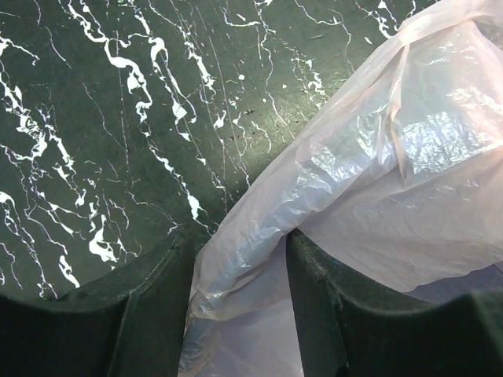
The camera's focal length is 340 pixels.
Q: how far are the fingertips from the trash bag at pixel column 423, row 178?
~7.6 cm
